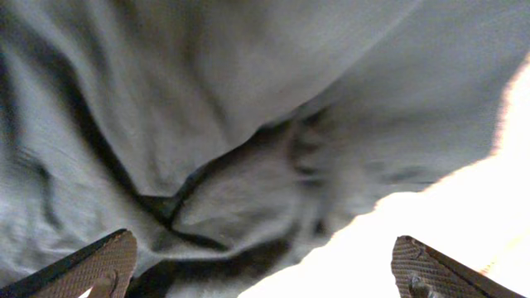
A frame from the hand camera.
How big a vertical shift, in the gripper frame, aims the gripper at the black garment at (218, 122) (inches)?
Up 1.2 inches.
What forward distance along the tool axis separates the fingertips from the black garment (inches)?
Around 1.8 inches.
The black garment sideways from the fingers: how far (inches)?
Left 0.8 inches.
